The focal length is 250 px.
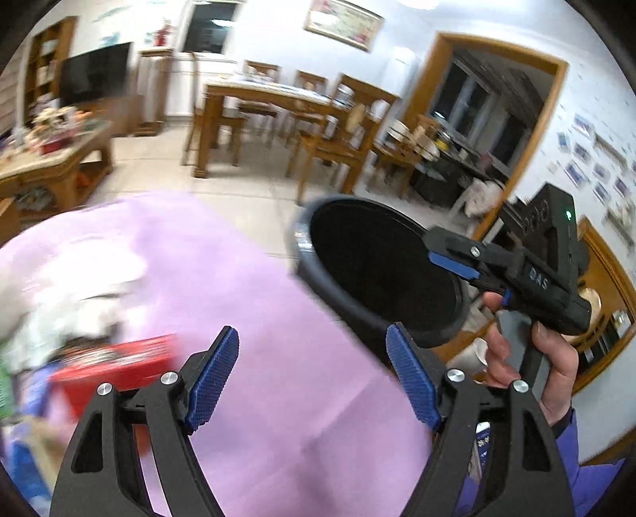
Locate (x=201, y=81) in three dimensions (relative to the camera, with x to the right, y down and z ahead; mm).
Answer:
(-1432, -2368, 2244)

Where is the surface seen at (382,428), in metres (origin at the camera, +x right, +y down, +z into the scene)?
(0.048, 0.112, 0.137)

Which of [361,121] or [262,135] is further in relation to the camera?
[262,135]

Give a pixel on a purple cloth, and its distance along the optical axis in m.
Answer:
[278, 378], 0.163 m

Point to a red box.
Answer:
[115,366]

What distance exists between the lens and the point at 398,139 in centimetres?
266.1

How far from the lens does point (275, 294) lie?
0.208m

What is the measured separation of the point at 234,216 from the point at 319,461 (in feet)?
5.005

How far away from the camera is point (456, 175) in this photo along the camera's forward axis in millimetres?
2685

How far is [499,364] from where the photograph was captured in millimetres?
141

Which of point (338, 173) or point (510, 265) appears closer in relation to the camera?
point (510, 265)

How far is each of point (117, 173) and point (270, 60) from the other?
231.4 centimetres

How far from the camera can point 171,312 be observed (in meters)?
0.175

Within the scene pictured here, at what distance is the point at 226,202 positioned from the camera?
1581 mm

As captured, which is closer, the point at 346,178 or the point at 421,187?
the point at 346,178

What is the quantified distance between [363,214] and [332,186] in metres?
1.946

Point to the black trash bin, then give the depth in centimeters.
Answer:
[382, 278], 46.1 centimeters

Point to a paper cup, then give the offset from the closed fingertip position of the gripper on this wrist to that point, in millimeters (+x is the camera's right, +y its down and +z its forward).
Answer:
[477, 354], offset (399, 180, 340)

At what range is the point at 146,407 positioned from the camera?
53mm

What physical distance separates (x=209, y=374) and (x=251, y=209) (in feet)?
5.305

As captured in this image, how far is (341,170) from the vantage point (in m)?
2.427

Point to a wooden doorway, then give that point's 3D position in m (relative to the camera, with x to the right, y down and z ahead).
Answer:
[497, 131], at (3.723, -2.710, 3.347)
